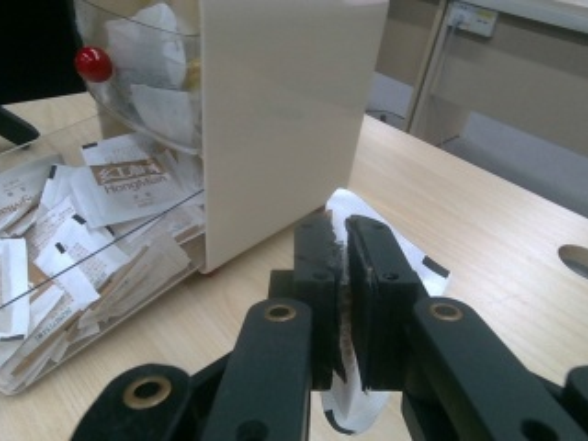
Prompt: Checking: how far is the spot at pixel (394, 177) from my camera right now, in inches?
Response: 16.7 inches

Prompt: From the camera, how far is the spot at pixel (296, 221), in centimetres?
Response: 33.6 centimetres

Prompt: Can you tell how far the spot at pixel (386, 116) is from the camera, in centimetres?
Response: 186.7 centimetres

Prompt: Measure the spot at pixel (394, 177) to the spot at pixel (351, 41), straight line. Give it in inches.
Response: 7.9 inches

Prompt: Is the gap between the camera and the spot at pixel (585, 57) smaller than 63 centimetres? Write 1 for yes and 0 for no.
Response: 0

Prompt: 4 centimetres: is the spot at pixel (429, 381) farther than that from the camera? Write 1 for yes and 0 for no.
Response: 1

